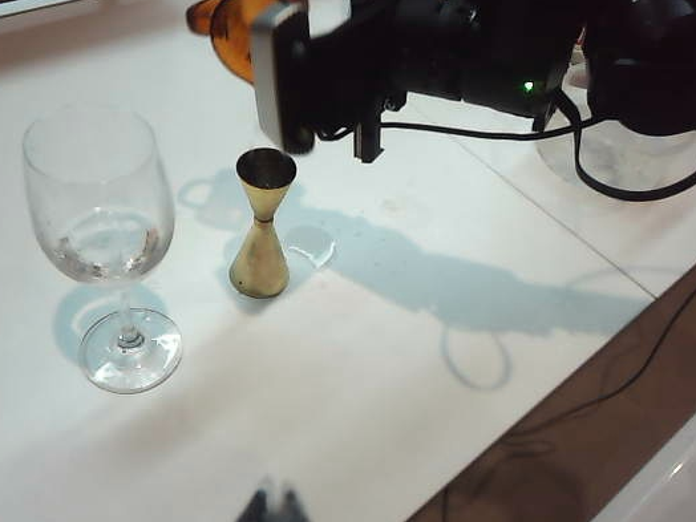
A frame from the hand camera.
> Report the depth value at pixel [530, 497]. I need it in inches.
It's roughly 43.8 inches from the lens.
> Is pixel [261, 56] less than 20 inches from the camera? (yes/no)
Yes
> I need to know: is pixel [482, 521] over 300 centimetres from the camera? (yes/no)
No
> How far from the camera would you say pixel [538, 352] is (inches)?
20.5 inches from the camera.
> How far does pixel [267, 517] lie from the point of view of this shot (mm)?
396 millimetres, roughly.
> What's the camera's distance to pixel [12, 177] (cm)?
Somewhere near 54.7 centimetres.
